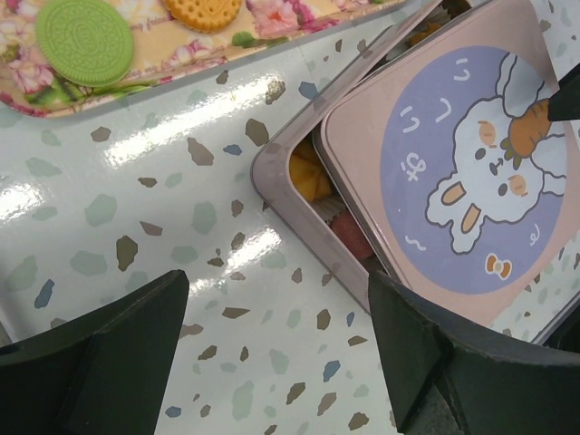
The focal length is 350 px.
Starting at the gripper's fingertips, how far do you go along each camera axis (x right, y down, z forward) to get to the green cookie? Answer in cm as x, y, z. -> [-10.0, -11.6, 3.1]
